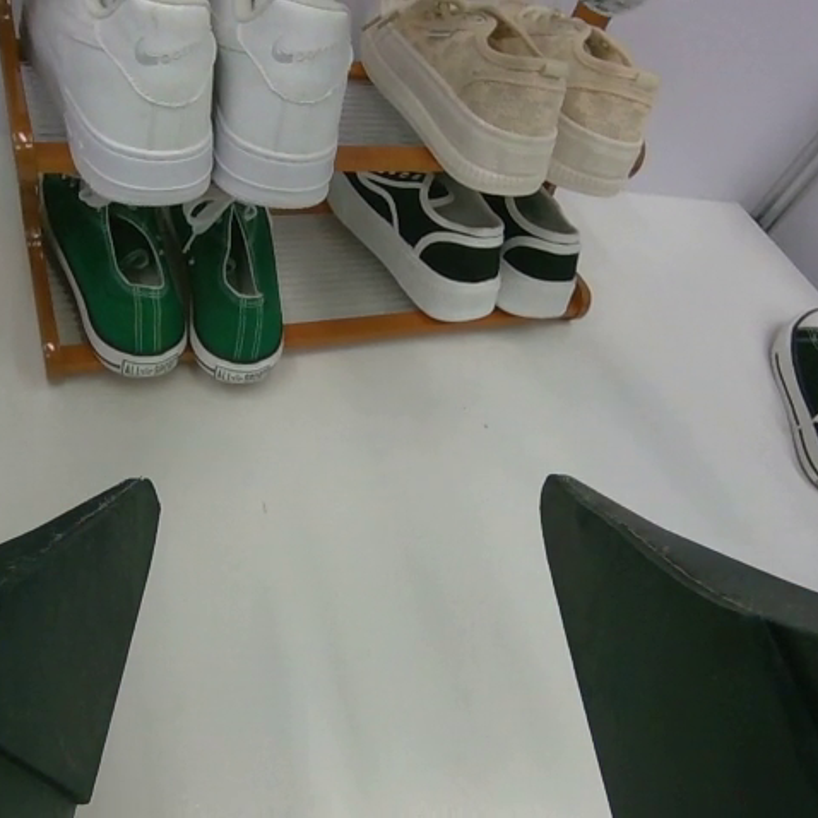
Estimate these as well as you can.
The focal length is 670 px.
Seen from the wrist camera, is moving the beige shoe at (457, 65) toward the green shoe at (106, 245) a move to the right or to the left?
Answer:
left
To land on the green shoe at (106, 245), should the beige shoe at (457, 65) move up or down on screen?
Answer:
down
